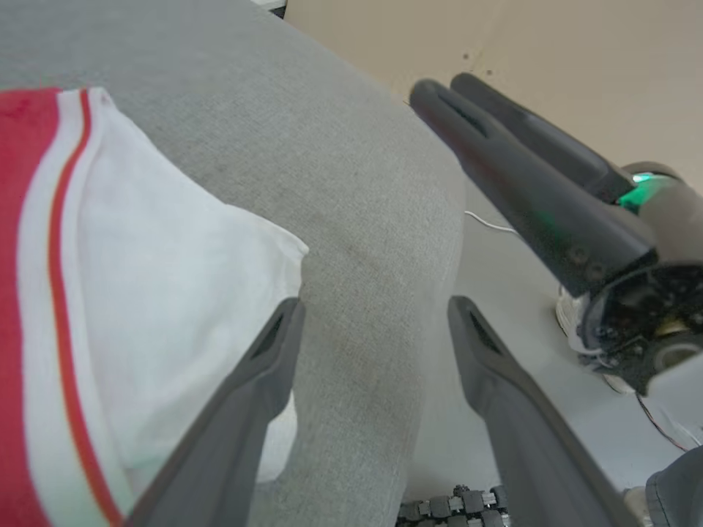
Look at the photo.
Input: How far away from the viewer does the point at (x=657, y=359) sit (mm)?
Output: 83 mm
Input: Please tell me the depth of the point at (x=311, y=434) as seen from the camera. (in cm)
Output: 15.3 cm
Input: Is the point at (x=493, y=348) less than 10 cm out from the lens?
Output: Yep
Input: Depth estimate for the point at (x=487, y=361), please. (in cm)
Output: 7.5 cm
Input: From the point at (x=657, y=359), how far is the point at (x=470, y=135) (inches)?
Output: 2.8 in
